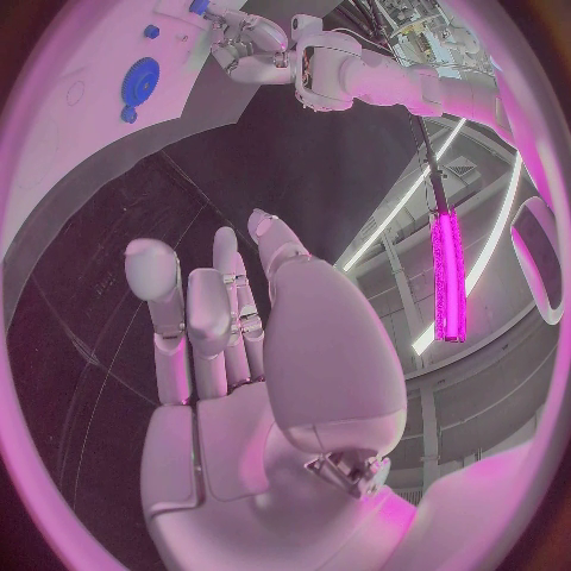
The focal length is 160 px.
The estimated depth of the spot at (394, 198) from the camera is 298.3 centimetres.
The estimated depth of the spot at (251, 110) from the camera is 57.9 centimetres.
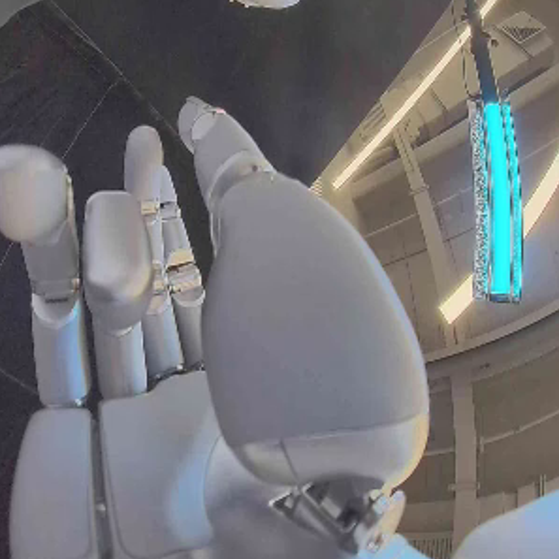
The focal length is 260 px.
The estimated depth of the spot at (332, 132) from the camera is 117.2 centimetres.
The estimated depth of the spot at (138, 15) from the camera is 51.6 centimetres.
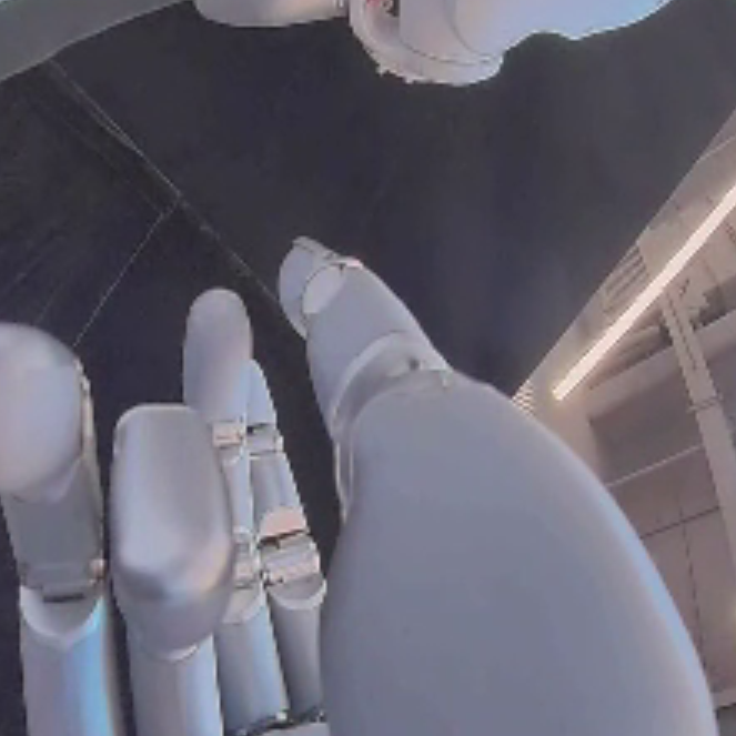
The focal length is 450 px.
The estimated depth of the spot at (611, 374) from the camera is 281.3 centimetres.
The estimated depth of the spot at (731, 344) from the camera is 221.3 centimetres.
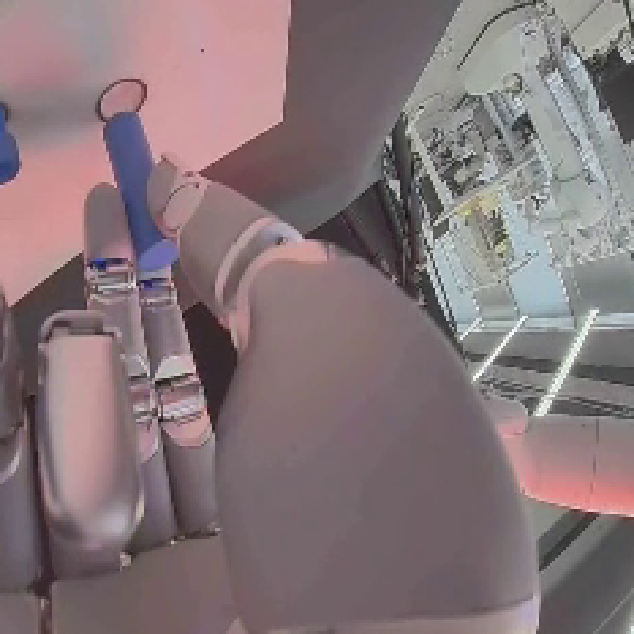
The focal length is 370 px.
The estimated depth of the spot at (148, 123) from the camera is 15.2 centimetres.
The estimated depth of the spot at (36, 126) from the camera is 10.4 centimetres.
